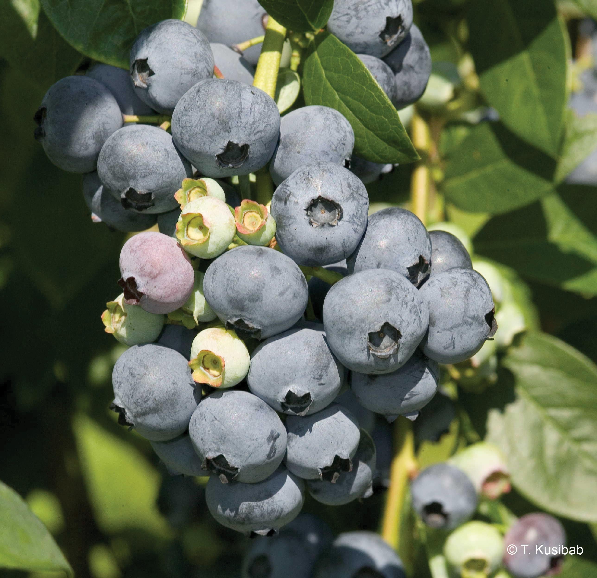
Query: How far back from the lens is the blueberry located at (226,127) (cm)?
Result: about 15.5 centimeters
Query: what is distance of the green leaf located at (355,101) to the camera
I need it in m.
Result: about 0.170 meters
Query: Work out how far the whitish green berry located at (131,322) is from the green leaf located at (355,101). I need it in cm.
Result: about 5.4 centimeters
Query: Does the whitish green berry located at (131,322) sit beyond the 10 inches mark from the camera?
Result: no
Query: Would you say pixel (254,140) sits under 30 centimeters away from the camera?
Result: yes
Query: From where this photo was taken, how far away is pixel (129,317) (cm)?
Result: about 15.9 centimeters
